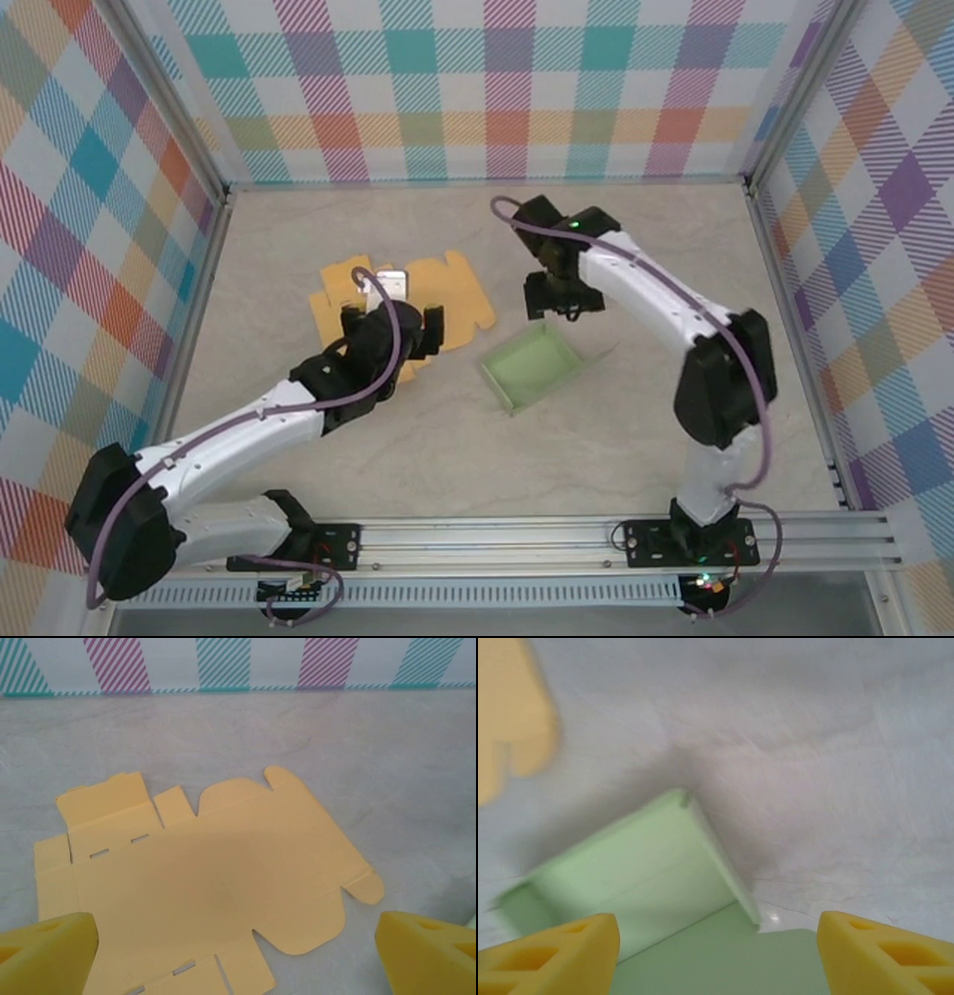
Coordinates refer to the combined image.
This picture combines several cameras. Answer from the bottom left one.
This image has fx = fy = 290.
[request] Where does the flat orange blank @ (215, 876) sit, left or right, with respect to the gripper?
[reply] To center on the flat orange blank @ (215, 876), the arm must translate left.
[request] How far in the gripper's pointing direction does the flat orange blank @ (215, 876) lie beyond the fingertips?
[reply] Along the tool axis, the flat orange blank @ (215, 876) sits beyond the tool tip by 6.9 inches.
